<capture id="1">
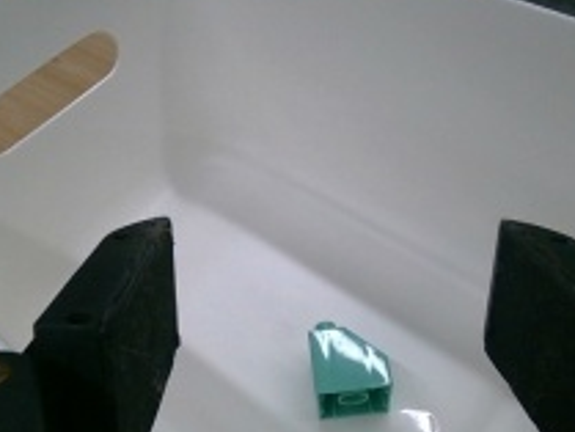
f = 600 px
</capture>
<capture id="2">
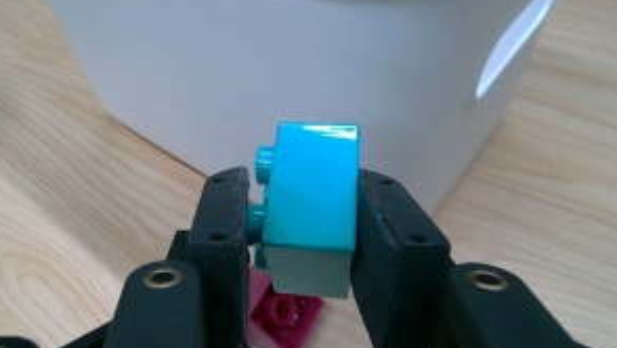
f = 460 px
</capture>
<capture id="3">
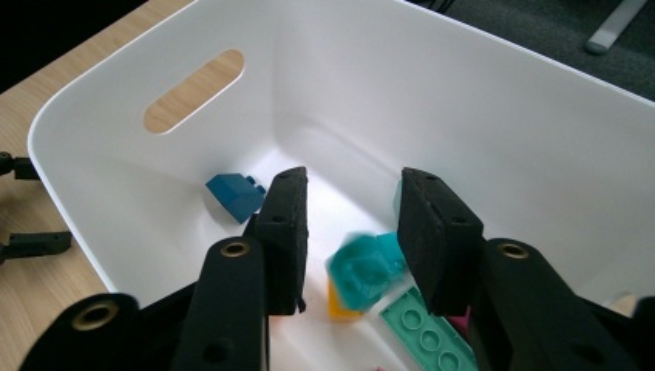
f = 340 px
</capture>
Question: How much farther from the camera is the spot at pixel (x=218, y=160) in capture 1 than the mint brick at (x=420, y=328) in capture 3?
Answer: 0.146 meters

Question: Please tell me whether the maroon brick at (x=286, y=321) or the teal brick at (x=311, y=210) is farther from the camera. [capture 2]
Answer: The maroon brick

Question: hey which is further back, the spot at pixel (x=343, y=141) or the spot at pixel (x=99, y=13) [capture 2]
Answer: The spot at pixel (x=99, y=13)

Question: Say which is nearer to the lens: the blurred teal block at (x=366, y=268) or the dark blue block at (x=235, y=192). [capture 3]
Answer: The blurred teal block

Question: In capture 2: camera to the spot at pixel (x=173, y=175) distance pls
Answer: 0.284 meters

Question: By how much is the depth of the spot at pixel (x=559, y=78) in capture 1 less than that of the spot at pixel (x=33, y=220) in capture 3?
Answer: 0.113 meters

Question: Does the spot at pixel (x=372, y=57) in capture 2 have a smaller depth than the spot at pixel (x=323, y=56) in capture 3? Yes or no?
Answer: Yes

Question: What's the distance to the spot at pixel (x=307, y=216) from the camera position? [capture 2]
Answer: 0.096 meters

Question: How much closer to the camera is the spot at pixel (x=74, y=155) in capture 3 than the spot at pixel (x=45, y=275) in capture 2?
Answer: 0.060 meters

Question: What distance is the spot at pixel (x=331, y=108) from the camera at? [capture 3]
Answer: 0.286 meters

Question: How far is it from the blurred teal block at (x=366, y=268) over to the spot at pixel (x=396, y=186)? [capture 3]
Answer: 0.091 meters

